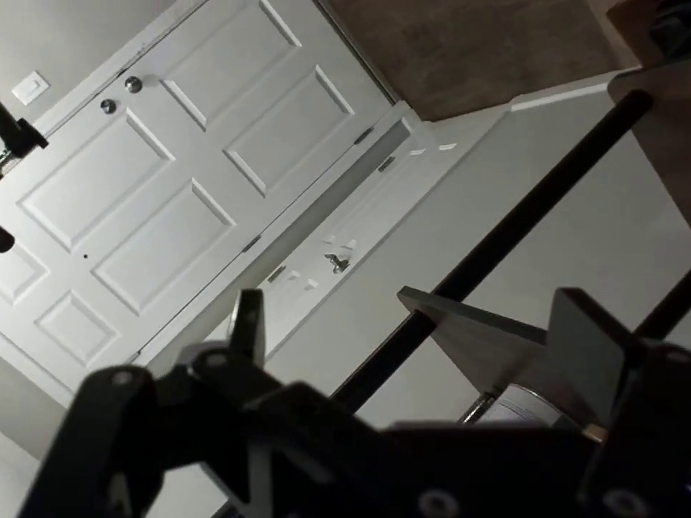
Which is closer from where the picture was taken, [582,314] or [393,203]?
[582,314]

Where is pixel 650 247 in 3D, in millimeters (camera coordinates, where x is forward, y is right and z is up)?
(1046, 578, 23)

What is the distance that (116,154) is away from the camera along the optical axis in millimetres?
2191

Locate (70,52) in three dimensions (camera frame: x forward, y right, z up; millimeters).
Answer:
(2091, -1121, 845)

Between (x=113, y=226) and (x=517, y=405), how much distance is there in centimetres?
213.0

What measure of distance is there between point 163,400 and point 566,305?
113 mm

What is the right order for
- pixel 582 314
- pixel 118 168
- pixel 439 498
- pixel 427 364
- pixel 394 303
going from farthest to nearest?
pixel 118 168 > pixel 394 303 > pixel 427 364 > pixel 582 314 > pixel 439 498

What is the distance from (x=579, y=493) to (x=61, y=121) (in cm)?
242.7

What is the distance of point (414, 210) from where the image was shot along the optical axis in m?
1.878

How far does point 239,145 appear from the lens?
236.5 centimetres

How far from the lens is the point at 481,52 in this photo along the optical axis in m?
1.975

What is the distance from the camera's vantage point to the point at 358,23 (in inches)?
93.10

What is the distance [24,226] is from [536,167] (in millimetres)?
1948

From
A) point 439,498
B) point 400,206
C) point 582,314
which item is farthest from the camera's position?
point 400,206

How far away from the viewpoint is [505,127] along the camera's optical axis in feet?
6.240

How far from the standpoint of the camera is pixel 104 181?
2188 mm

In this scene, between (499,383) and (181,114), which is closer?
(499,383)

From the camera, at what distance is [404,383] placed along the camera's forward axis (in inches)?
49.45

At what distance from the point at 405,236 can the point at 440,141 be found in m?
0.651

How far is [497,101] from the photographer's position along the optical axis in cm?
212.0

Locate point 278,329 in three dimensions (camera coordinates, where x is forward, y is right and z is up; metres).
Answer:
(1.855, -0.240, -0.251)

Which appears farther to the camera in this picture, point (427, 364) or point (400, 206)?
point (400, 206)

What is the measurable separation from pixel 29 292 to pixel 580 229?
2.067m
